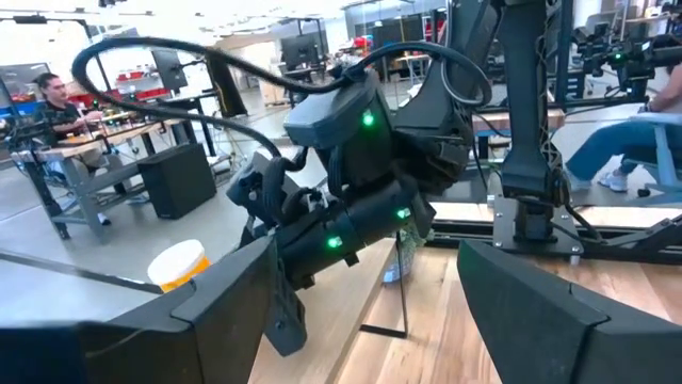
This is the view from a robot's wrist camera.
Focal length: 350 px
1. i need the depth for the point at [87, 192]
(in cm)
294.6 centimetres.
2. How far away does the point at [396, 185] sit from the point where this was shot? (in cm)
Around 26.5 centimetres.
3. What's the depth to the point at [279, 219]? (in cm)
Maybe 27.0 centimetres.
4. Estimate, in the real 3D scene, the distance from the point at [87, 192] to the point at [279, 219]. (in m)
Looks like 3.435 metres.
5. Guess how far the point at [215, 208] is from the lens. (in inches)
Looks like 129.6 inches.
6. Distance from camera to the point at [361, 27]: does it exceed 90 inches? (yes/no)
Yes
